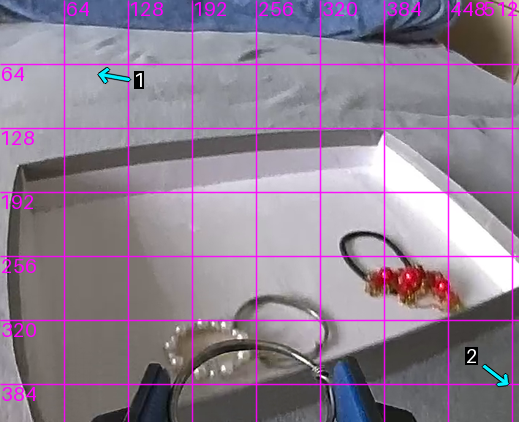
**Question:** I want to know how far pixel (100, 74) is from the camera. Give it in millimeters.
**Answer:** 520 mm

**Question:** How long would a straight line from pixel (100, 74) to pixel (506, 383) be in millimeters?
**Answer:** 528 mm

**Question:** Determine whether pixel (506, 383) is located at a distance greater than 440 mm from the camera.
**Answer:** No

